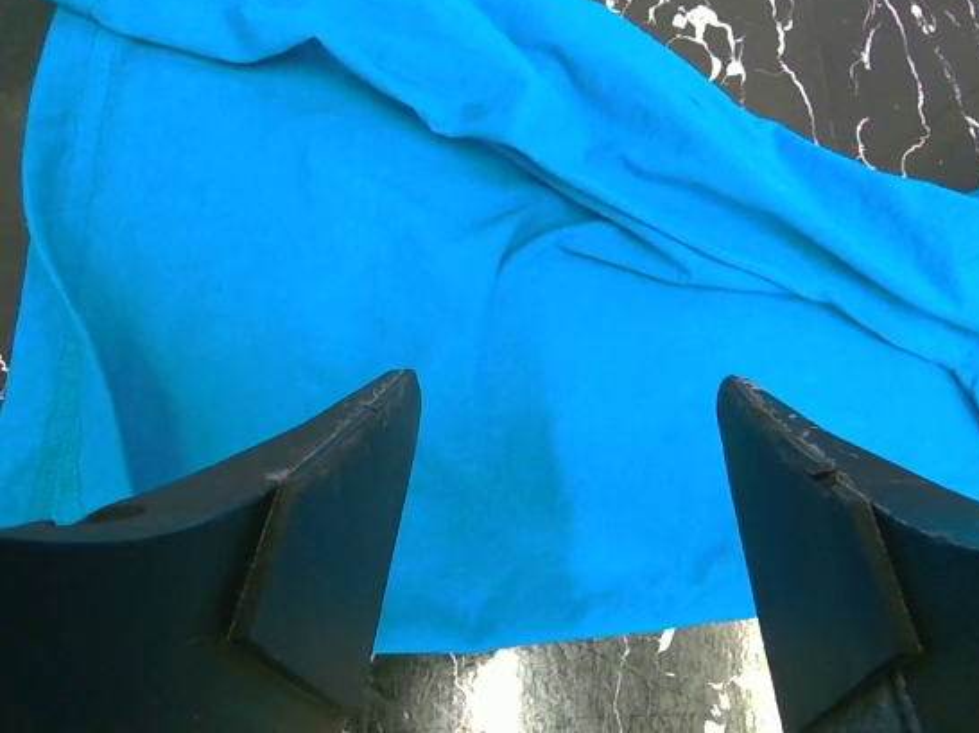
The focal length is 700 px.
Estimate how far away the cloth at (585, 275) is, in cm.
26.6
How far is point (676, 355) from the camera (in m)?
0.266
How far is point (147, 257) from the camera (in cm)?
22.2
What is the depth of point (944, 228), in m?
0.271
